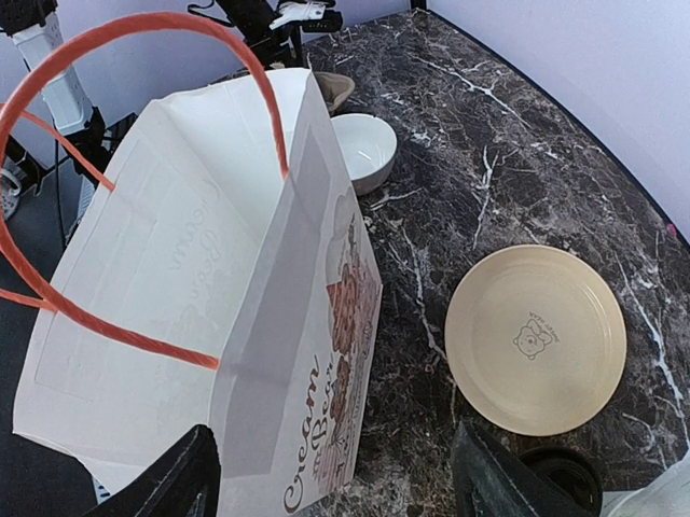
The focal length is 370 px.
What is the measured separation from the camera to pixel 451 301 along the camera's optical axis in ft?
1.154

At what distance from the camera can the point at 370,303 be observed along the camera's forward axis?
0.333m

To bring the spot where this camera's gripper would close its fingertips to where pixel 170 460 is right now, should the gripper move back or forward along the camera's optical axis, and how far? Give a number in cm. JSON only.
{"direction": "back", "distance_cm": 2.2}

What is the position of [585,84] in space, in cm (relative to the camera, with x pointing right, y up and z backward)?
(38.2, 26.6, -43.0)

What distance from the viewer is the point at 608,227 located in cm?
37.8

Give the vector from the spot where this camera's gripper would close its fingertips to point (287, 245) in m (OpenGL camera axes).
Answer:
(-0.019, 0.058, -0.054)

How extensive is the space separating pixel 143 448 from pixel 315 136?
0.662 feet

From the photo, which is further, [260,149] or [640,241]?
[640,241]

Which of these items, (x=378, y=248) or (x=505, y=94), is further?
(x=505, y=94)

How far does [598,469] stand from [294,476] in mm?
313

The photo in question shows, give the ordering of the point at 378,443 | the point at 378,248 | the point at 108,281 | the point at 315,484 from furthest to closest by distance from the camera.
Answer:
the point at 378,248, the point at 378,443, the point at 315,484, the point at 108,281

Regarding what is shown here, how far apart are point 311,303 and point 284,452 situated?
0.075 metres

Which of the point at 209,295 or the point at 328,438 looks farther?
the point at 209,295

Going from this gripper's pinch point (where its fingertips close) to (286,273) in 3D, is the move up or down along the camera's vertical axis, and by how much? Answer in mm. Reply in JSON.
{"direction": "up", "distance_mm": 46}

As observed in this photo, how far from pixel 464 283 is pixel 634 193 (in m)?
0.309

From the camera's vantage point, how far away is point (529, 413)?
11.81 inches

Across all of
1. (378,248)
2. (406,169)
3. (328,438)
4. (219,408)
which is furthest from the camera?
(406,169)

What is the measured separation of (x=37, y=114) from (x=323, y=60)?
25.08 inches

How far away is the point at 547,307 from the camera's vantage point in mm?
347

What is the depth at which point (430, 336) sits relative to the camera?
1.206 feet

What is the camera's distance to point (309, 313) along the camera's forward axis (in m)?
0.182

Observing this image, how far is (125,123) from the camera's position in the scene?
0.701m

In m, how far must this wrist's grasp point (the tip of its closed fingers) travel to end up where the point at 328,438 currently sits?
0.148

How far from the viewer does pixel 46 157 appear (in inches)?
26.71

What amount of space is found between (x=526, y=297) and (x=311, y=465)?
284 millimetres

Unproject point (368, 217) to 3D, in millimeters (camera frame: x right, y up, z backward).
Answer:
(41, 52, -452)

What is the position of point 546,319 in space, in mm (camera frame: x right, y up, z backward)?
(222, -63, -342)
